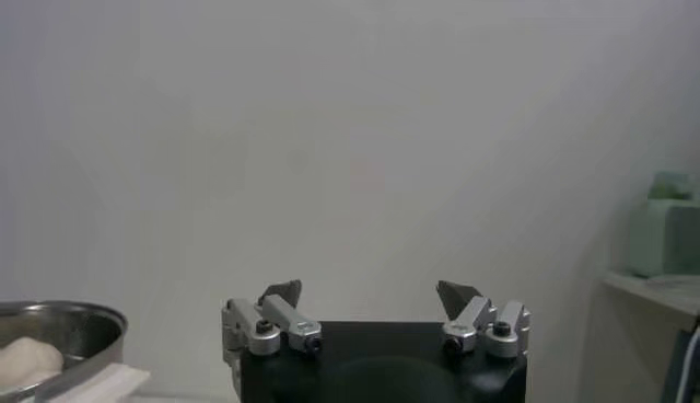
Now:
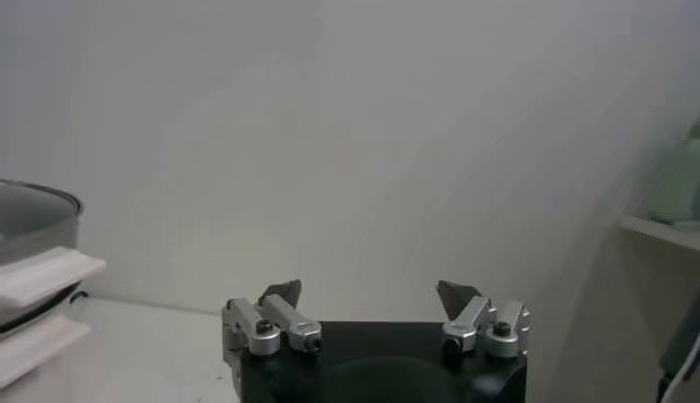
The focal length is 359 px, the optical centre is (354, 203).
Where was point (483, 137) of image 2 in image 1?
[466, 215]
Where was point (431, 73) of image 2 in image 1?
[412, 166]
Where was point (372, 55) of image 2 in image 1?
[359, 156]
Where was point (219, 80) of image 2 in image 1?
[231, 189]
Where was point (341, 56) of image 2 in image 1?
[333, 159]
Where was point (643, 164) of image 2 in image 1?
[613, 225]
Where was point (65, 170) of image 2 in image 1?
[100, 279]
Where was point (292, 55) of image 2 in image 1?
[292, 163]
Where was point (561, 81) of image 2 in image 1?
[526, 161]
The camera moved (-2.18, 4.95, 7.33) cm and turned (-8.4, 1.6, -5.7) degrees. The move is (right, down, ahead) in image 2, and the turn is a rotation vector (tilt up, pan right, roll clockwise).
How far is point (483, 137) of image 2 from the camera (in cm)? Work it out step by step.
Match in image 1: (466, 215)
Lens distortion: small
Corrected for the turn = (466, 215) rotated by (8.4, -1.6, 5.7) degrees = (456, 173)
Disparity in y = 173 - 137 = 36 px
Pixels from centre = 173 - 203 = -30 px
Depth = (focal length × move down - pixels from centre × move ahead) / disparity = (359 × 4.95 - (-30) × 7.33) / 36 = (1777.05 - (-219.9)) / 36 = 1996.95 / 36 = 55.5 cm
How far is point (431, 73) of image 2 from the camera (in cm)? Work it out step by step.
Match in image 1: (412, 166)
Lens distortion: small
Corrected for the turn = (412, 166) rotated by (8.4, -1.6, 5.7) degrees = (409, 118)
Disparity in y = 118 - 73 = 45 px
Pixels from centre = 118 - 203 = -85 px
Depth = (focal length × move down - pixels from centre × move ahead) / disparity = (359 × 4.95 - (-85) × 7.33) / 45 = (1777.05 - (-623.05)) / 45 = 2400.1 / 45 = 53.3 cm
